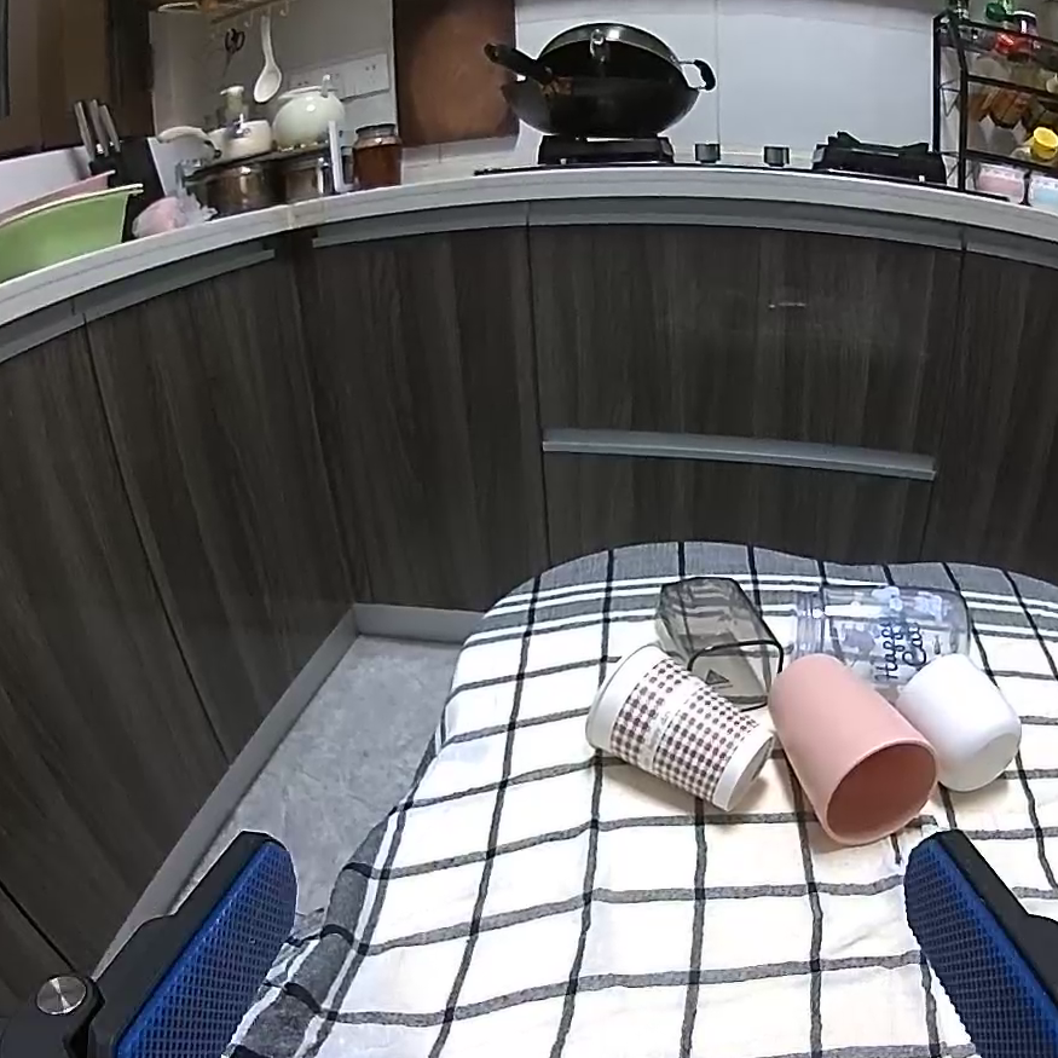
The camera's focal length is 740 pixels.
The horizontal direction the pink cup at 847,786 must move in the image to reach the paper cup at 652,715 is left.
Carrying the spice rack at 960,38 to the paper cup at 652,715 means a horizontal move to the left in the frame.
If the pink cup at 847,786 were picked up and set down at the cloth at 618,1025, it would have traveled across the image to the left.
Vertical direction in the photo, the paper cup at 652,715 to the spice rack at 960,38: up.
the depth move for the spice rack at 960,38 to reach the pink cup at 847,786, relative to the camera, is closer
